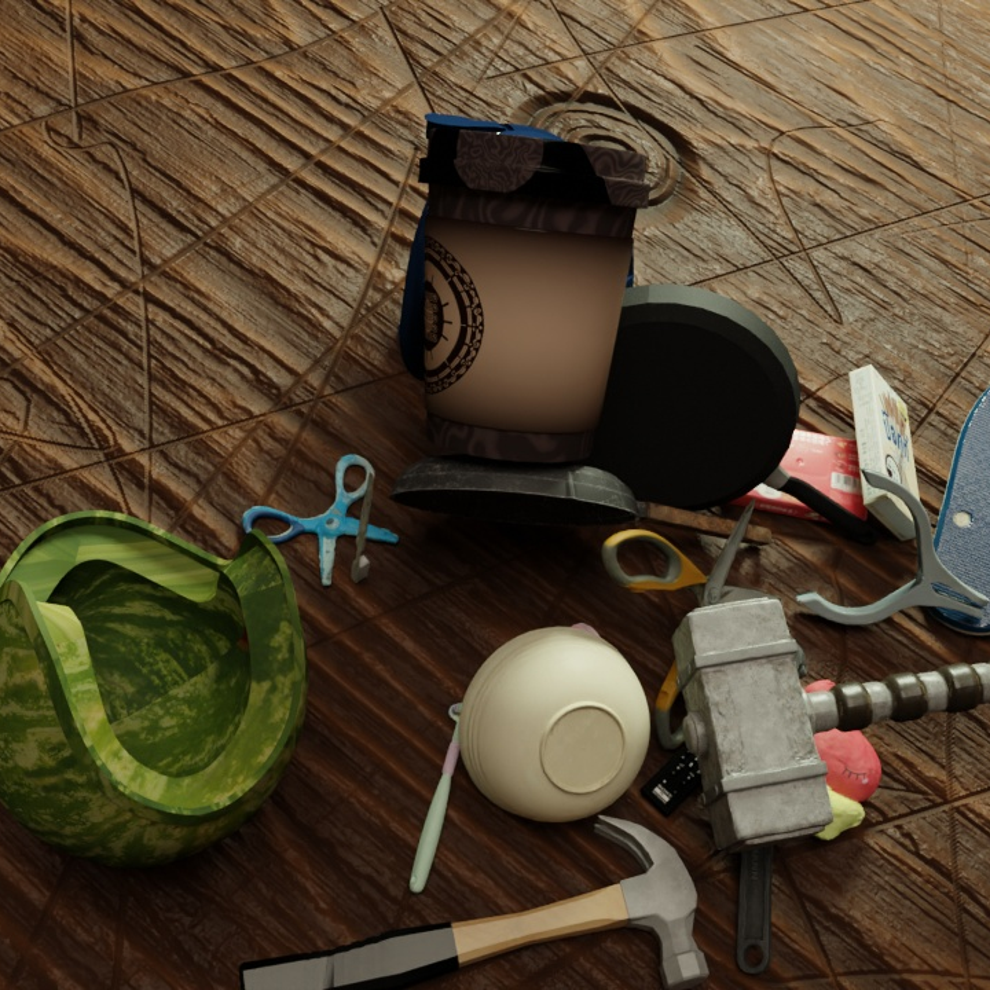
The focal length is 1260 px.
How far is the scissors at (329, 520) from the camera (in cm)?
109.5
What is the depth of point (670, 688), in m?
1.022
